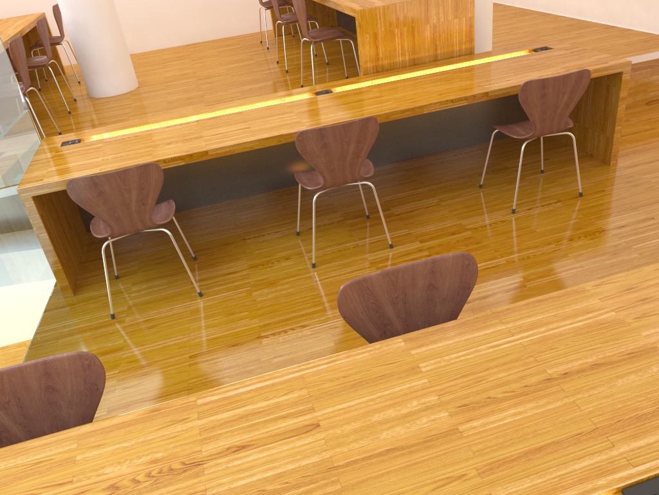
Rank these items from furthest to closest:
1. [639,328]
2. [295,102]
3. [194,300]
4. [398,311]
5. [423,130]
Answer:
[423,130] → [295,102] → [194,300] → [398,311] → [639,328]

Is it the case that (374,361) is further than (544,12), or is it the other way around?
(544,12)

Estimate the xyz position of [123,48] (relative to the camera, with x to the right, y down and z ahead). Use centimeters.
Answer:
(-173, -168, 480)

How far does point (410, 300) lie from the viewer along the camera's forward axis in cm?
152

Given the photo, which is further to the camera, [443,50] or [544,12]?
[544,12]

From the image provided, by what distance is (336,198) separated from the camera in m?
3.46

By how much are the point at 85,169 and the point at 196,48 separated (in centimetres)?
409

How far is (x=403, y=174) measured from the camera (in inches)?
143

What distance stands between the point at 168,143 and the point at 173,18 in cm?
423

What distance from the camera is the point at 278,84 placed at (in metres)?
4.51

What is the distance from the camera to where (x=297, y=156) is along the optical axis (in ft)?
11.9

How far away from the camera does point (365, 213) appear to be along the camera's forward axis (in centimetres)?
325

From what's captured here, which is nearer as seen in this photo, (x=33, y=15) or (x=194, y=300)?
(x=194, y=300)

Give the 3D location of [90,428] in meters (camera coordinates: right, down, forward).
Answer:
(-0.52, 0.39, 1.24)

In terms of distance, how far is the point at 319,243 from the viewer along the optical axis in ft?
9.90

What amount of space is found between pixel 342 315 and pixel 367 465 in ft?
1.51

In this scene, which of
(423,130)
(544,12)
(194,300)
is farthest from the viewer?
(544,12)

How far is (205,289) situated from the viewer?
9.11 ft

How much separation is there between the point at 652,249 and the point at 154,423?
234 cm

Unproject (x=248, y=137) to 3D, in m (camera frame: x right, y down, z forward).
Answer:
(-0.39, -0.53, 2.77)

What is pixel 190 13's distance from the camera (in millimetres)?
6440

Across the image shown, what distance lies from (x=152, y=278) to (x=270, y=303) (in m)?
0.72

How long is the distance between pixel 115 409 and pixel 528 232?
2.06 m
